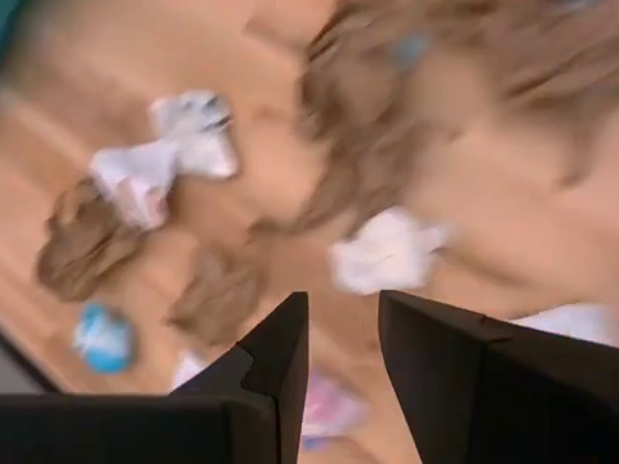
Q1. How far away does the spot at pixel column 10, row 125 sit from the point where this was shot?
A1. 413 millimetres

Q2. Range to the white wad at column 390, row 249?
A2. 291 millimetres

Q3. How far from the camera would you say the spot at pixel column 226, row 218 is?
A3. 345 millimetres

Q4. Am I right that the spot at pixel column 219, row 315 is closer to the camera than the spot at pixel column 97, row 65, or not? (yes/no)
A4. Yes

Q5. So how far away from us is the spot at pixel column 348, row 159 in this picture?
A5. 307 millimetres

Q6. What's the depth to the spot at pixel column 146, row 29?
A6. 373 millimetres

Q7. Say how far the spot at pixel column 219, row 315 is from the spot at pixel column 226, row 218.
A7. 79 millimetres

